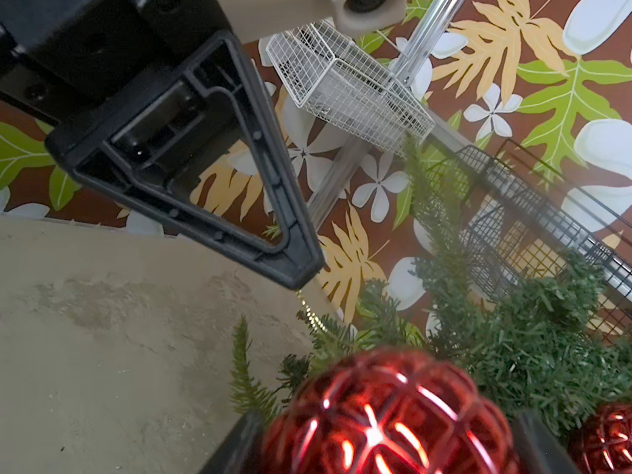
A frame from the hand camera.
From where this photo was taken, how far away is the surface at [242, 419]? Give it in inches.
Roughly 3.5 in.
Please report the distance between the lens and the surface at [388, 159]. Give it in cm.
Maybe 80.9 cm.
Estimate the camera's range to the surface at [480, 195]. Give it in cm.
Looks like 64.6 cm.
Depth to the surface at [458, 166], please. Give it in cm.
It's 67.2 cm away.
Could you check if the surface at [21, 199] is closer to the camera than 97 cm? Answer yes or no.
Yes.
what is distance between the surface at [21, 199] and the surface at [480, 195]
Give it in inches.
Roughly 26.9 in.
